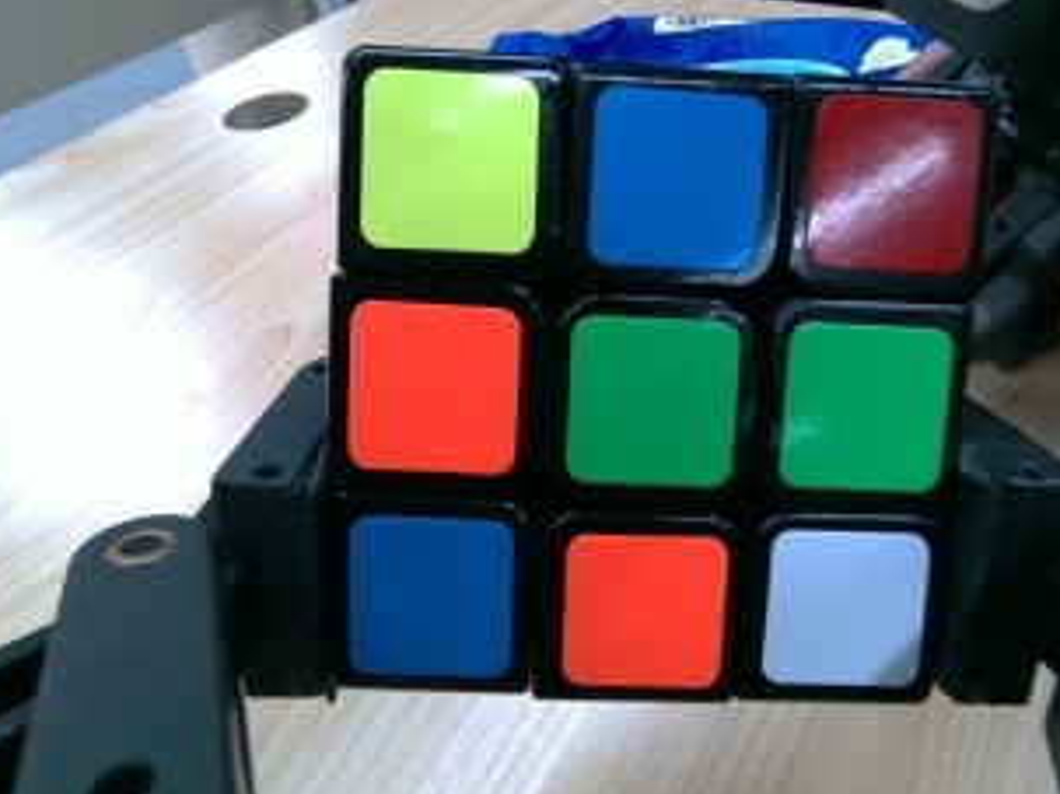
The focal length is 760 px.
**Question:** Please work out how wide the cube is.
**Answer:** 1.7 cm.

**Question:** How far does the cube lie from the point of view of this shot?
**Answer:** 7.6 cm.

